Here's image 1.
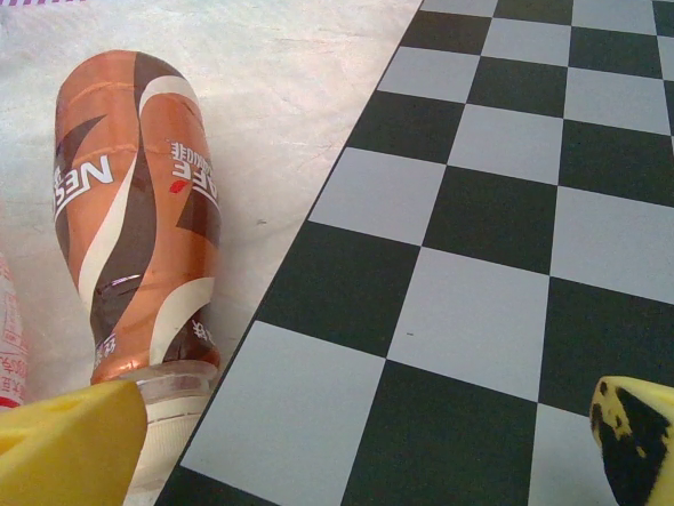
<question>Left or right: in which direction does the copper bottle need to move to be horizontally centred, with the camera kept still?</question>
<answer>right</answer>
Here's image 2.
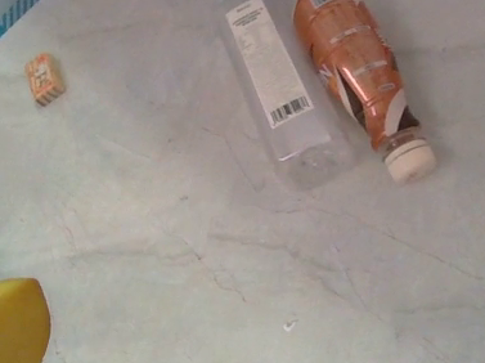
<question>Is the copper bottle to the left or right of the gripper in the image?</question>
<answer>right</answer>
